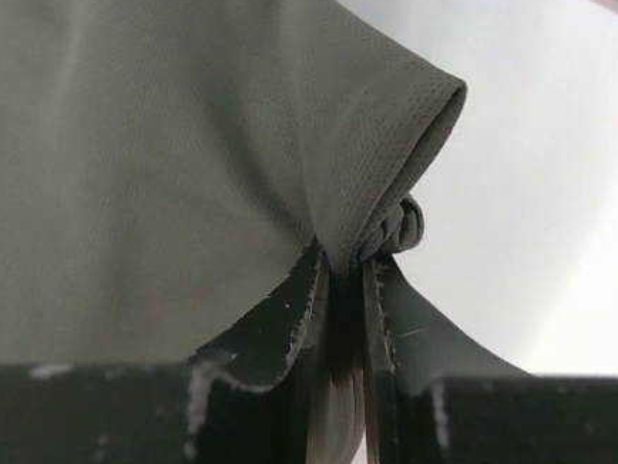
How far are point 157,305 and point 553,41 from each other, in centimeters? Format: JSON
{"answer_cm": 20.2}
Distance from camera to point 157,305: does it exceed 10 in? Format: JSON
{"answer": false}
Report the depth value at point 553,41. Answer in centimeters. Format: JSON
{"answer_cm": 23.5}
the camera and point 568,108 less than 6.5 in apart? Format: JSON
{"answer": false}
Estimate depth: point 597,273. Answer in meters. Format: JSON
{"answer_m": 0.279}
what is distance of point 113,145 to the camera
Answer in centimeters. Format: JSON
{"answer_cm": 21.1}
